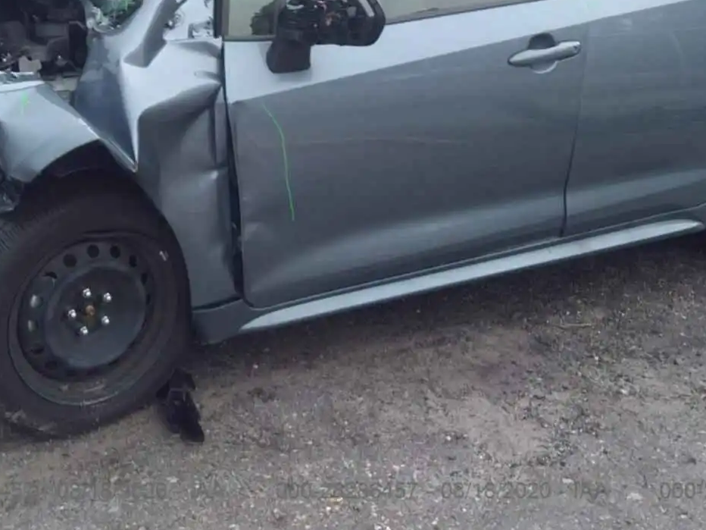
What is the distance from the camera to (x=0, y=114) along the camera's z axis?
3201mm

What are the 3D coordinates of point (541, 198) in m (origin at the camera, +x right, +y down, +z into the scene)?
(0.64, -0.23, 4.21)

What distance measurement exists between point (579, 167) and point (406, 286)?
77 centimetres

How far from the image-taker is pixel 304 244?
3.73 m

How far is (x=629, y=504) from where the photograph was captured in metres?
3.51

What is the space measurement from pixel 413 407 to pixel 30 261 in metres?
1.32

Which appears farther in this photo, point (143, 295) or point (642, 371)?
point (642, 371)

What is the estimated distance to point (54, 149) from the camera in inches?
125

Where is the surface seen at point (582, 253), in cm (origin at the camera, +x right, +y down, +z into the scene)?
(81, -4, 440)

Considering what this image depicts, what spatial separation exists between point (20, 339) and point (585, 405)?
1810 millimetres

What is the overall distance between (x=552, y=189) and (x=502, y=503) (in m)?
1.22

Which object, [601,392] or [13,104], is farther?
[601,392]

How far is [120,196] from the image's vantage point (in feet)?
11.5

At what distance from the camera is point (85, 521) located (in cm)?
325

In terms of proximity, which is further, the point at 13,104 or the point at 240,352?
the point at 240,352

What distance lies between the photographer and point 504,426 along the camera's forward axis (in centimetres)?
385

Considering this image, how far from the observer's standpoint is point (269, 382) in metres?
4.01

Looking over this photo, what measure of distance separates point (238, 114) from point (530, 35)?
3.54ft

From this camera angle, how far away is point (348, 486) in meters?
3.49

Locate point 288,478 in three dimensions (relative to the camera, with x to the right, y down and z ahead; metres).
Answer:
(-0.19, 0.61, 3.50)

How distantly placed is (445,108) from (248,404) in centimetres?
112
